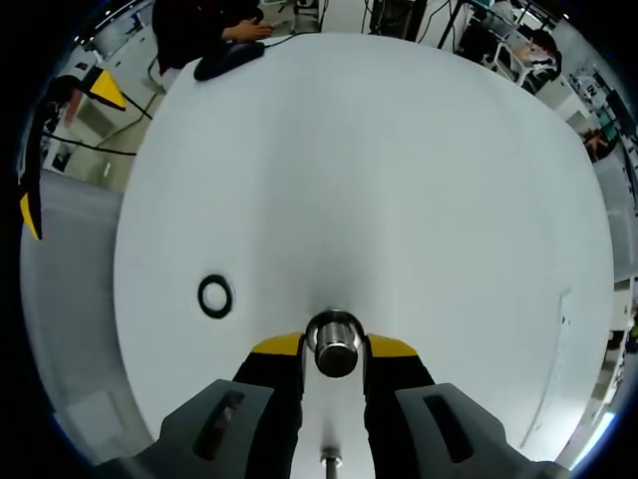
1. Give me the depth of the washer at pixel [215, 296].
14.7 cm
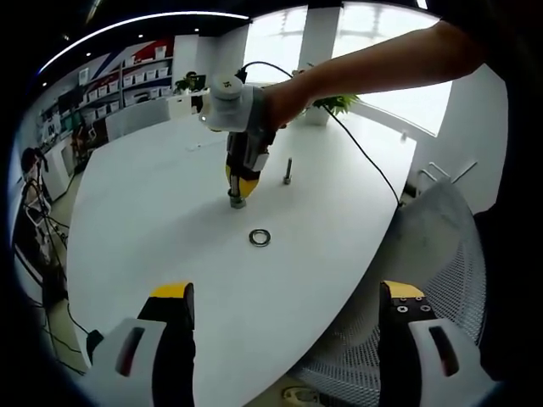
2. Give me the depth of the washer at pixel [259, 237].
27.5 cm
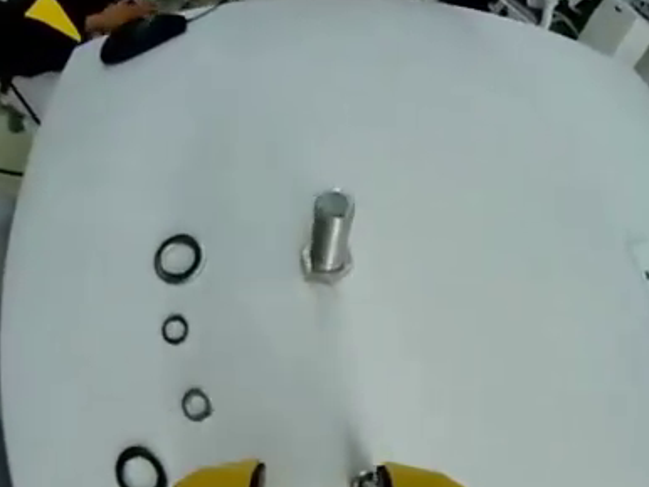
3. Give me the depth of the small upright bolt at pixel [364, 486].
15.8 cm
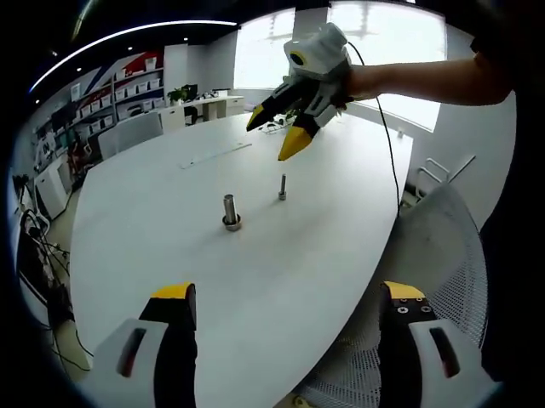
4. Give me the depth of the large bolt at pixel [229, 211].
29.2 cm
